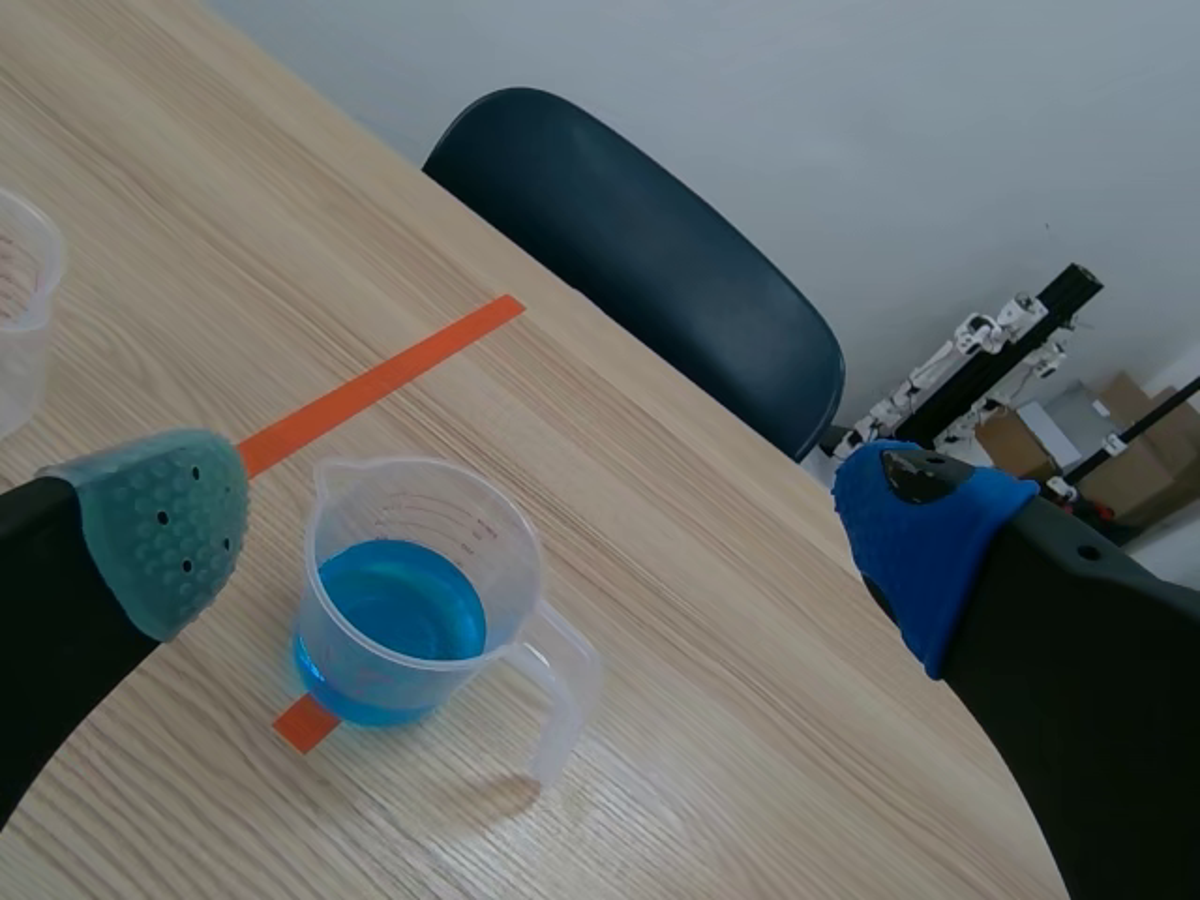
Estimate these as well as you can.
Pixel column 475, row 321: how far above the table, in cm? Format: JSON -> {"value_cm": 0.0}
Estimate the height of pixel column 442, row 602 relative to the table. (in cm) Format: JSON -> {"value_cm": 2.6}
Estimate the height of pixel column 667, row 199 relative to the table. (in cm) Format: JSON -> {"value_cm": 6.2}
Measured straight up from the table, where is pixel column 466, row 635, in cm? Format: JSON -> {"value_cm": 2.7}
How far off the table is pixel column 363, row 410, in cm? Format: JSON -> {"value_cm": 0.0}
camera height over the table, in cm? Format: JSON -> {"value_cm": 32.1}
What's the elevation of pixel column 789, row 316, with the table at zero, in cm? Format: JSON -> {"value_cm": 5.9}
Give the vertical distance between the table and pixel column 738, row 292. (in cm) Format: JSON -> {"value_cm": 4.6}
